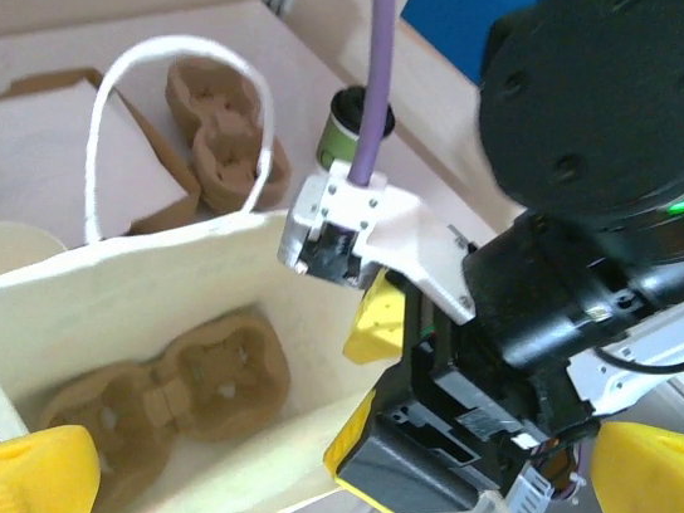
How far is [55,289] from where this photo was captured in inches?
10.49

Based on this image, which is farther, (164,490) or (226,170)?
(226,170)

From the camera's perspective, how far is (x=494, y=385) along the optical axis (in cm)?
18.0

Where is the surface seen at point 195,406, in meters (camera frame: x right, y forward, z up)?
(-0.129, 0.431, -0.133)

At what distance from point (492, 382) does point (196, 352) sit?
0.319m

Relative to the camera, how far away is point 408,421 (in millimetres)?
182

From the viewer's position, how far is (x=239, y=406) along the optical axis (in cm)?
46.0

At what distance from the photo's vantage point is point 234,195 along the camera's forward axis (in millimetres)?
542

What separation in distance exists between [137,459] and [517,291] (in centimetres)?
35.8

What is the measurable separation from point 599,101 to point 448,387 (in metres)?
0.104

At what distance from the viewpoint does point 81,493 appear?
8.9 cm

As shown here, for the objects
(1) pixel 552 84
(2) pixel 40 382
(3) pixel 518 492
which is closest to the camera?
(1) pixel 552 84

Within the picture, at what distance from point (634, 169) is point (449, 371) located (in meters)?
0.091

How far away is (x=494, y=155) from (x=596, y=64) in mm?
28

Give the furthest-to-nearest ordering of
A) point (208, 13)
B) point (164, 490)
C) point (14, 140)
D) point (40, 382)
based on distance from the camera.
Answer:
point (208, 13)
point (14, 140)
point (164, 490)
point (40, 382)

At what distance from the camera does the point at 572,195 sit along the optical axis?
10.9 cm

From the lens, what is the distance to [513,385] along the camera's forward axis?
0.623 ft

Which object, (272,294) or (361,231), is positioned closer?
(361,231)

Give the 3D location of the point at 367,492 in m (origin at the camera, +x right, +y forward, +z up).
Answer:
(0.011, 0.202, -0.098)

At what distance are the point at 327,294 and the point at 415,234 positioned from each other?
0.211 meters

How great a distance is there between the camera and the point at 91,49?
0.669 m

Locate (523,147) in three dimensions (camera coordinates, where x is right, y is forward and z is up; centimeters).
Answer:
(4.3, 11.8, 2.6)
